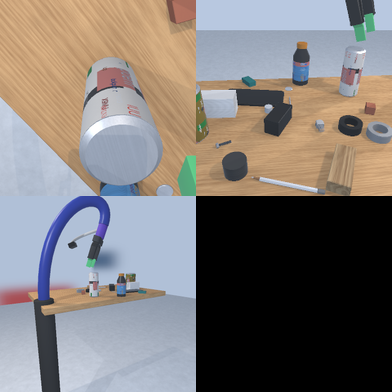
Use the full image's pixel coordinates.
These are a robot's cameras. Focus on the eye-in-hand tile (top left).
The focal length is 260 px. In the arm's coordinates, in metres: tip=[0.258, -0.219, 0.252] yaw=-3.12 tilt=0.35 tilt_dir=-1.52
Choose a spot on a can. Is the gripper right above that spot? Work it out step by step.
Can: pixel (117, 126)
Where the gripper would land: (87, 65)
Offset right in the image ≈ 0.022 m
Offset up in the image ≈ 0.006 m (as if seen from straight overhead; perspective puts the point's pixel below the landing spot)
Image right, in the arm's axes = (cos(yaw), sin(yaw)) = (cos(-3.12), sin(-3.12)) = (-1.000, -0.022)
Image up, in the arm's axes = (-sin(yaw), cos(yaw)) = (0.022, -1.000)
Move = offset right × image right + offset up × image up = 0.022 × (-1.000, -0.022) + 0.006 × (0.022, -1.000) = (-0.022, -0.006) m
Target = tip + move = (0.258, -0.219) + (-0.022, -0.006) = (0.236, -0.225) m
Length of the move = √((-0.022)² + (-0.006)²) = 0.023 m
Lined up (within 0.02 m)? 0.023 ≥ 0.02, so no
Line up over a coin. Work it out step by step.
Coin: pixel (164, 191)
Where the gripper would land: (87, 65)
Offset right in the image ≈ 0.096 m
Offset up in the image ≈ -0.173 m
Image right, in the arm's axes = (cos(yaw), sin(yaw)) = (cos(-3.12), sin(-3.12)) = (-1.000, -0.022)
Image up, in the arm's axes = (-sin(yaw), cos(yaw)) = (0.022, -1.000)
Move = offset right × image right + offset up × image up = 0.096 × (-1.000, -0.022) + (-0.173) × (0.022, -1.000) = (-0.100, 0.171) m
Target = tip + move = (0.258, -0.219) + (-0.100, 0.171) = (0.158, -0.048) m
Length of the move = √((-0.100)² + 0.171²) = 0.198 m
Lined up before the move (within 0.02 m)? 0.198 ≥ 0.02, so no
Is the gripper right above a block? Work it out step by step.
Block: pixel (183, 8)
Where the gripper would land: (87, 65)
Offset right in the image ≈ 0.090 m
Offset up in the image ≈ 0.062 m
Image right, in the arm's axes = (cos(yaw), sin(yaw)) = (cos(-3.12), sin(-3.12)) = (-1.000, -0.022)
Image up, in the arm's axes = (-sin(yaw), cos(yaw)) = (0.022, -1.000)
Move = offset right × image right + offset up × image up = 0.090 × (-1.000, -0.022) + 0.062 × (0.022, -1.000) = (-0.089, -0.064) m
Target = tip + move = (0.258, -0.219) + (-0.089, -0.064) = (0.169, -0.283) m
Length of the move = √((-0.089)² + (-0.064)²) = 0.110 m
Lined up (within 0.02 m)? 0.110 ≥ 0.02, so no
